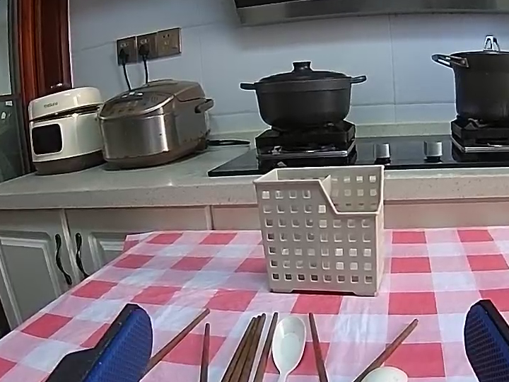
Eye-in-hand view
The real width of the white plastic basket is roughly 15 centimeters.
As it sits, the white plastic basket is 15 centimeters tall.
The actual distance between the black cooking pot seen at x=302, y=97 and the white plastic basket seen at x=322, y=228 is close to 51 centimeters.
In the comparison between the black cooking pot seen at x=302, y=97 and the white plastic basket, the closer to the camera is the white plastic basket.
